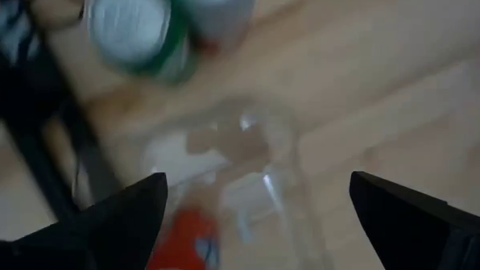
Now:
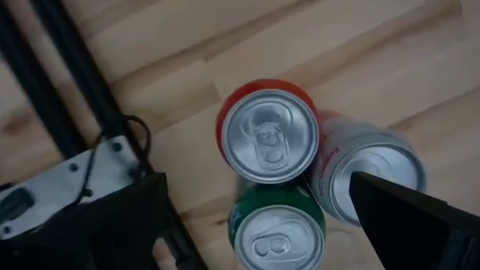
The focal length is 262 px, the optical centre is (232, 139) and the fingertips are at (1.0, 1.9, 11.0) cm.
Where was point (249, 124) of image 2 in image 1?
out of view
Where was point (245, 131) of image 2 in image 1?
out of view
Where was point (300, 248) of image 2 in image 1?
[146, 30]
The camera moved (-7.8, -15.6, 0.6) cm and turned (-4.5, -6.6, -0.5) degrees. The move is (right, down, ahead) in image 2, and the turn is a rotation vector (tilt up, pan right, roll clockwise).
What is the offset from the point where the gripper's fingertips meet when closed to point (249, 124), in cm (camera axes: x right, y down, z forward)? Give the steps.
Same point in image 1: out of view, so can't triangulate
Depth ≈ 15.2 cm
Right of the camera = (x − centre x) × depth ÷ focal length = (249 − 232) × 15.2 ÷ 262 = 1.0 cm
Down from the camera = (y − centre y) × depth ÷ focal length = (124 − 139) × 15.2 ÷ 262 = -0.9 cm
Offset = (right, down, depth) − fingertips = (1.0, -0.9, 15.2) − (1.0, 1.9, 11.0) = (0.0, -2.8, 4.2) cm
Is that point where the fingertips would close? no
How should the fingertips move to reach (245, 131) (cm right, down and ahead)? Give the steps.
Same point in image 1: out of view, so can't triangulate
Depth ≈ 15.4 cm
Right of the camera = (x − centre x) × depth ÷ focal length = (245 − 232) × 15.4 ÷ 262 = 0.8 cm
Down from the camera = (y − centre y) × depth ÷ focal length = (131 − 139) × 15.4 ÷ 262 = -0.5 cm
Offset = (right, down, depth) − fingertips = (0.8, -0.5, 15.4) − (1.0, 1.9, 11.0) = (-0.2, -2.4, 4.4) cm
Is that point where the fingertips would close? no
